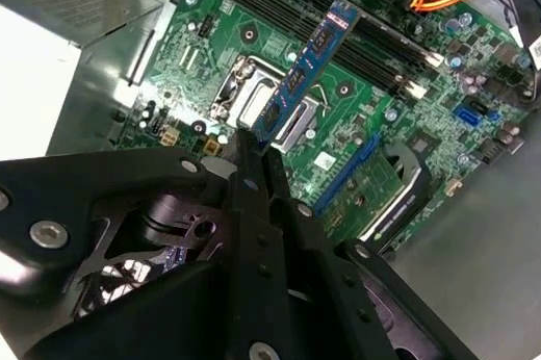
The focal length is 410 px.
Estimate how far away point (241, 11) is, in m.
0.263
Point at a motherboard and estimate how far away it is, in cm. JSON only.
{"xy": [414, 105], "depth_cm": 28.4}
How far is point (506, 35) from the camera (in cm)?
25.9
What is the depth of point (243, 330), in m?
0.070
